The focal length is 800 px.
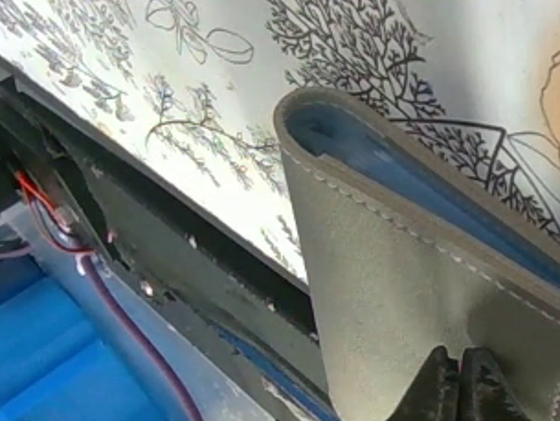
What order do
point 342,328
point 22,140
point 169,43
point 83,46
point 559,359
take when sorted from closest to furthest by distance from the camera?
point 559,359, point 342,328, point 169,43, point 83,46, point 22,140

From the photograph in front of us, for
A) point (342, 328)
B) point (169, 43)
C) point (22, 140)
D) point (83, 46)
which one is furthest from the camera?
point (22, 140)

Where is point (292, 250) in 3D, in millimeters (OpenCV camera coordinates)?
(5, 12, 236)

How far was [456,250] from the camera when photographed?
12.9 centimetres

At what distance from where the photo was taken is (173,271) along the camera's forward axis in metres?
0.361

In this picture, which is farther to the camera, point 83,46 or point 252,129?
point 83,46

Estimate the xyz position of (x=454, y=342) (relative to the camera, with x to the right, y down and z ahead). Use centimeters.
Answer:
(3.3, 2.5, 14.7)

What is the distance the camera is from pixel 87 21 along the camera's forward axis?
257 mm

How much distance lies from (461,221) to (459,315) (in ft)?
0.059

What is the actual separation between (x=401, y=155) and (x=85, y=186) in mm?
286

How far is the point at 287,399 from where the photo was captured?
34.5cm

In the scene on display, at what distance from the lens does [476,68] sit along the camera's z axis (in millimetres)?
118

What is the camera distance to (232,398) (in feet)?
1.477

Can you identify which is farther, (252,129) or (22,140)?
(22,140)

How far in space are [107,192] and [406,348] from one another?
23.8 cm

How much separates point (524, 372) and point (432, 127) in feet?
0.149

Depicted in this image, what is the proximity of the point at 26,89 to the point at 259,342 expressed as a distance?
16.4 centimetres

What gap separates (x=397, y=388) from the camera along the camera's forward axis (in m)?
0.183

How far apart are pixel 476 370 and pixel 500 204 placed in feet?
0.095

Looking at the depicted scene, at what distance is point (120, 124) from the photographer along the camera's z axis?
298mm

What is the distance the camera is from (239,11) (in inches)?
6.77

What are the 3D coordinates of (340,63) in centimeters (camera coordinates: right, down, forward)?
(1.2, -2.7, 15.0)

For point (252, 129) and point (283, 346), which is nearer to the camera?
point (252, 129)
